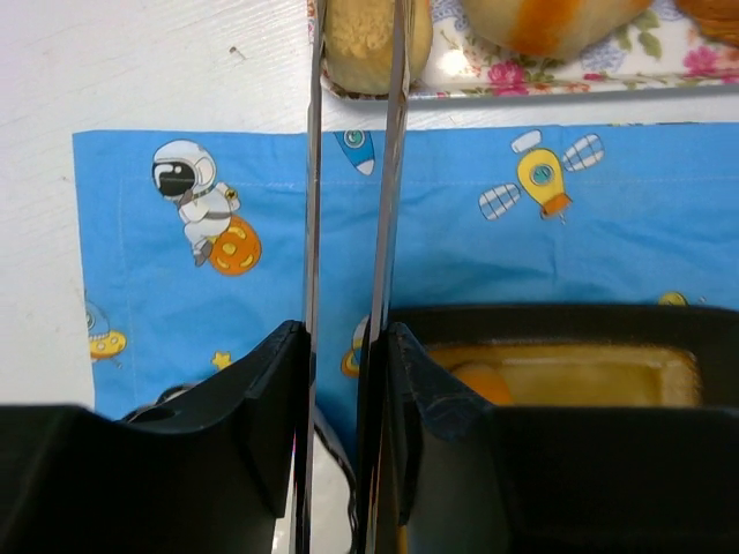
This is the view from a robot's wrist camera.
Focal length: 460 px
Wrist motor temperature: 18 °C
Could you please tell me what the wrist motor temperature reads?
The wrist motor temperature reads 18 °C.
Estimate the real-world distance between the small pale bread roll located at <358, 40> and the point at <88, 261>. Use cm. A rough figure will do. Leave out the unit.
20
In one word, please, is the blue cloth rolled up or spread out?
Spread
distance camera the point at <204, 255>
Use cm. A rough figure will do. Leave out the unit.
26
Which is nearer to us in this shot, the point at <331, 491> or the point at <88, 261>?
point at <331, 491>
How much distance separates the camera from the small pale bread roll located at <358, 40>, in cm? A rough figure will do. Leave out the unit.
21
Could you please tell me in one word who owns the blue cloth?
Unknown
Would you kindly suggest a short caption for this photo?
Gripper above a space-themed cloth
